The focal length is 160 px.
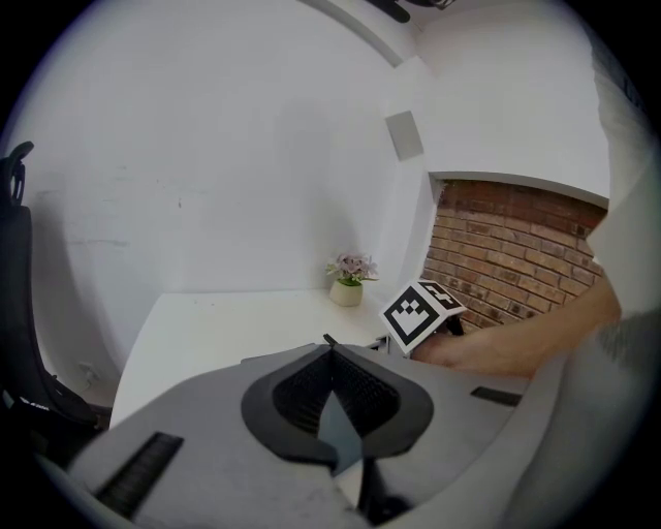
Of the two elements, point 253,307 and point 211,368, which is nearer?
point 211,368

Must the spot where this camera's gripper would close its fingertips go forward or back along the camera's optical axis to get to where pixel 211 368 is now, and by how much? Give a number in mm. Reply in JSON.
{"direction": "forward", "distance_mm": 90}

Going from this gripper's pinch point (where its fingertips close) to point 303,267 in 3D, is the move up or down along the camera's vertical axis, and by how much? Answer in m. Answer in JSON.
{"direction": "up", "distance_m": 0.038}

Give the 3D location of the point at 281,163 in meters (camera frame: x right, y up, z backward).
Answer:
(-0.167, 0.328, -0.449)

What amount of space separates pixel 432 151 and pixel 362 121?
406mm

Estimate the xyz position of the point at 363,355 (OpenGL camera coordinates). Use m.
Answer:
(0.019, -0.057, -0.086)

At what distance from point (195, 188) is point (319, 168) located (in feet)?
1.365

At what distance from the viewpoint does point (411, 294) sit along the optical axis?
0.174m

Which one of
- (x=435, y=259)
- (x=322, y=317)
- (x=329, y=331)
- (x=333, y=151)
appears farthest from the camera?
(x=435, y=259)

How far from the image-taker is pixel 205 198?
355mm

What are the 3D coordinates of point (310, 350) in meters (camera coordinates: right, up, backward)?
(-0.014, -0.058, -0.094)

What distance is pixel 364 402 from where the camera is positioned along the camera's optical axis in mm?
69

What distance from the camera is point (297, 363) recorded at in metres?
0.076

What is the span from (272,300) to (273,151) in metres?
0.491

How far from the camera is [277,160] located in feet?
1.440

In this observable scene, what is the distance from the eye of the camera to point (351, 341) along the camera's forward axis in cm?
37.5

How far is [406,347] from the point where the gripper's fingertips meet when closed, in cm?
9.5

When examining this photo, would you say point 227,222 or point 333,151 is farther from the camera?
point 333,151

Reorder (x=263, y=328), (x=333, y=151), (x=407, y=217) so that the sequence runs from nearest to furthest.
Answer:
(x=263, y=328) < (x=333, y=151) < (x=407, y=217)

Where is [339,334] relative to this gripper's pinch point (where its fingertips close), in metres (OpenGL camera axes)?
(0.011, -0.137, -0.286)

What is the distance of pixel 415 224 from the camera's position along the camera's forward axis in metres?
0.716

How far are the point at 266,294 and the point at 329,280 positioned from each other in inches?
11.08

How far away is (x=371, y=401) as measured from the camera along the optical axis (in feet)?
0.212

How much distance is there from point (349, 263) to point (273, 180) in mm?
392

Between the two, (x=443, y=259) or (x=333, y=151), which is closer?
(x=333, y=151)

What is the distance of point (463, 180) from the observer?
2.126ft

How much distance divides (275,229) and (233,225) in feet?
0.437
